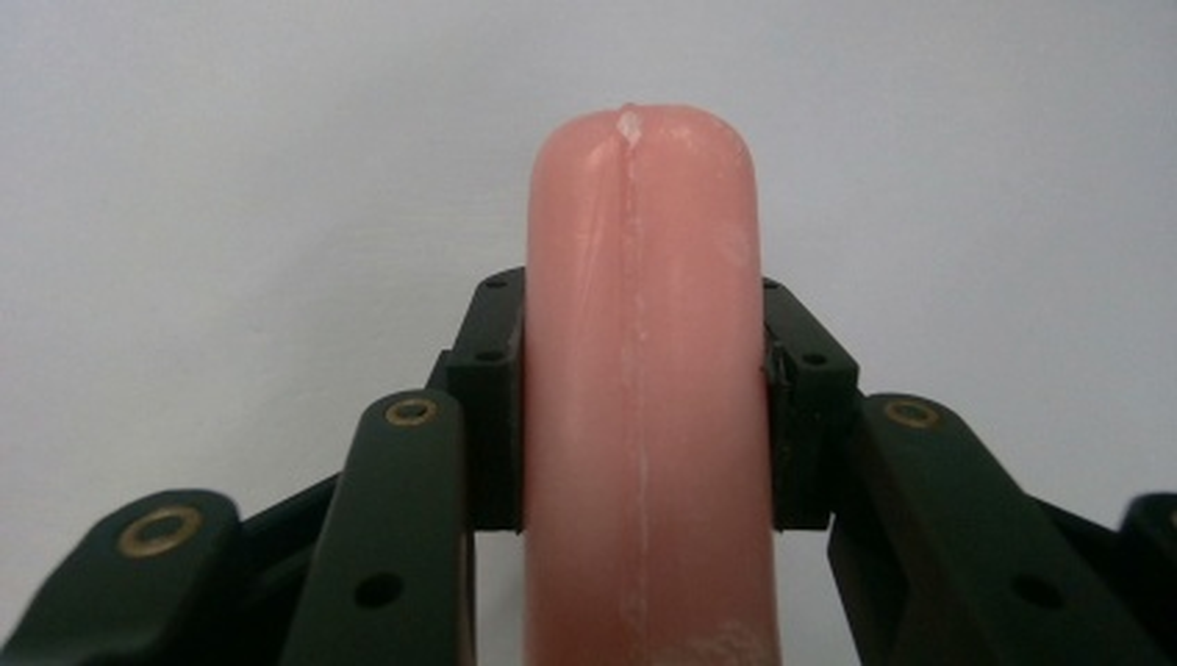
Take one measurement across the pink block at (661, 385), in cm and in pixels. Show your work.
True size ≈ 3.3 cm
Endpoints: (526, 385), (761, 385)
Apparent size = 761 - 526 = 235 px
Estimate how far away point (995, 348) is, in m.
0.158
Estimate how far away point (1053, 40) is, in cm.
18.4
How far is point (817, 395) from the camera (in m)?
0.078
